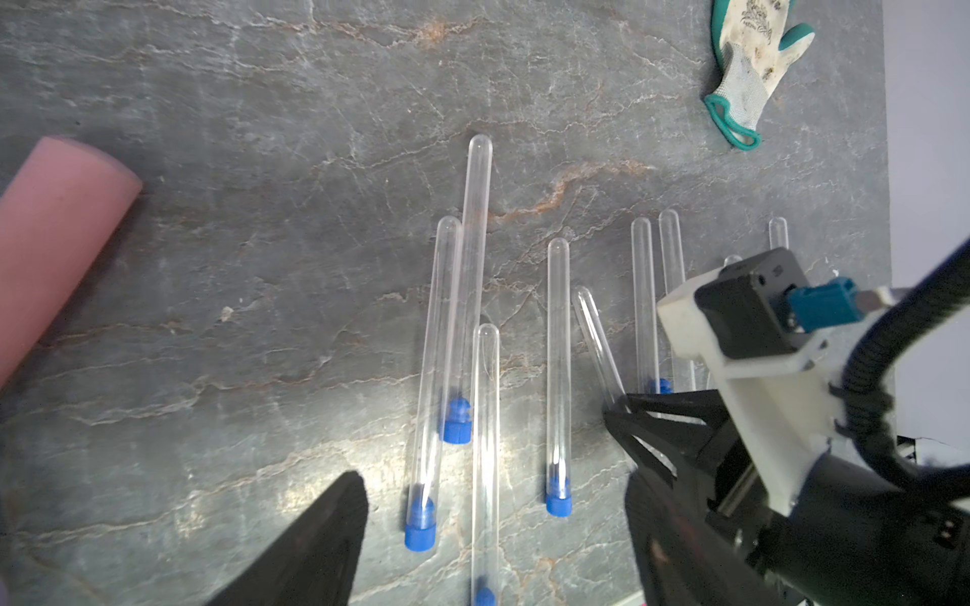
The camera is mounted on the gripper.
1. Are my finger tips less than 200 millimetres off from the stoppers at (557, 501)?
yep
